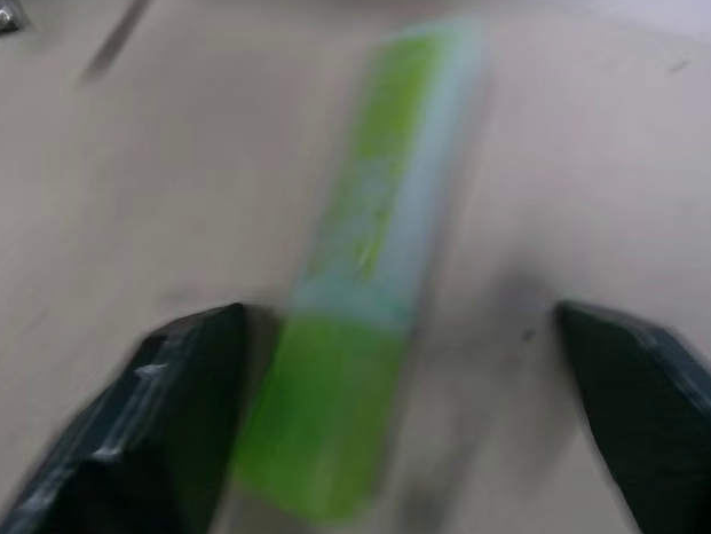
light-green highlighter (x, y):
x=376, y=259
true distance pixel x=488, y=512 to pixel x=321, y=100:
99 mm
